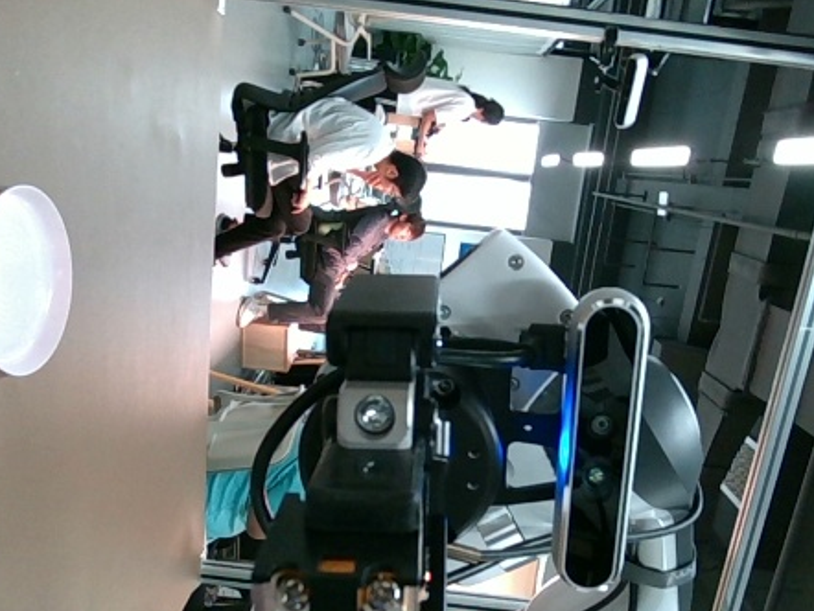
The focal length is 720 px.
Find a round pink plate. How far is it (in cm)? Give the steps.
Position in the image: (11, 280)
Edge pixels: (13, 186), (13, 376)
Size in pixels = 376 − 186 = 190 px
Actual size ≈ 18.2 cm
Distance from the camera = focal length × actual size / size in pixels = 720 × 18.2 / 190 = 69.0 cm
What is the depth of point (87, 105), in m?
0.819
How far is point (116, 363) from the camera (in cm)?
99.0
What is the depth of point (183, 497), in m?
1.400
